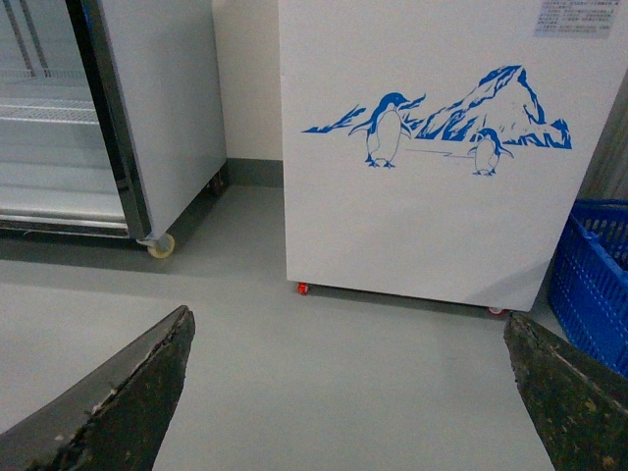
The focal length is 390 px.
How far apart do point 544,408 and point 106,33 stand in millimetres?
800

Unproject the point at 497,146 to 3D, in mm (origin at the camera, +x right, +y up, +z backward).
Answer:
(287, 147, -610)

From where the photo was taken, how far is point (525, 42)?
538mm

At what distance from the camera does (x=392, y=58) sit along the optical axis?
22.75 inches

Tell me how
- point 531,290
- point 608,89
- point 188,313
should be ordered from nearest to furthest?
point 188,313 < point 608,89 < point 531,290

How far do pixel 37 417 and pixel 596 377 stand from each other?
99 mm

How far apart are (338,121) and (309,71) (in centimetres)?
8.8

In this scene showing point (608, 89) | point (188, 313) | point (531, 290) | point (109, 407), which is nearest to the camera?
point (109, 407)

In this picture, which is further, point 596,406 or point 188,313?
point 188,313

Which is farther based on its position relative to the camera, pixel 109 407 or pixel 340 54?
pixel 340 54

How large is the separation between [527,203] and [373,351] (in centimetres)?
38.6

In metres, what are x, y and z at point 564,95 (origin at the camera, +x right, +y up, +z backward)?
(0.360, 0.208, -0.557)

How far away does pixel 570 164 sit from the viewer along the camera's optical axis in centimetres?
60.0

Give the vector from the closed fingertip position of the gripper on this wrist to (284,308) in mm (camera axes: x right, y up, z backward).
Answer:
(-74, -127, -759)

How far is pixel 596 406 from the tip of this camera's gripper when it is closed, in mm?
53

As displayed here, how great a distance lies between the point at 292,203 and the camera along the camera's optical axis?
73.4 centimetres

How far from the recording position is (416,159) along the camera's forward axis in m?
0.646

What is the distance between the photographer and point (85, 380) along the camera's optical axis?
70mm

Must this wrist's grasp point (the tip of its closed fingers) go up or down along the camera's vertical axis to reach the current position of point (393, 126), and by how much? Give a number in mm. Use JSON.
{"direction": "up", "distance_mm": 205}

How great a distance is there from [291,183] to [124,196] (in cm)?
36.1

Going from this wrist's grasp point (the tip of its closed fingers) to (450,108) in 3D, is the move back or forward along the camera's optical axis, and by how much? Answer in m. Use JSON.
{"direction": "forward", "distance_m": 0.494}

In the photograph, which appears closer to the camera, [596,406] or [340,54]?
[596,406]

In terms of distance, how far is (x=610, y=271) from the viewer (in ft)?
2.085

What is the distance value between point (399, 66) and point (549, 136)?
0.251 m

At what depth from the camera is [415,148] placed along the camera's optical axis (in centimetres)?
63.7

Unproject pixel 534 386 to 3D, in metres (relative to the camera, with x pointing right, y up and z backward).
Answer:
(0.049, -0.033, -0.087)

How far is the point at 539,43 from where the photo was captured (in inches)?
21.09
